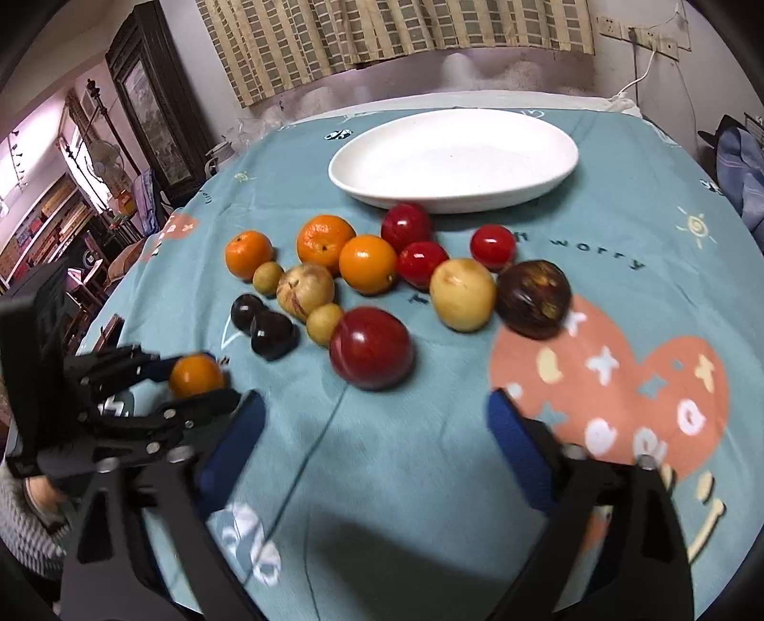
the big red plum distance from lens: 5 inches
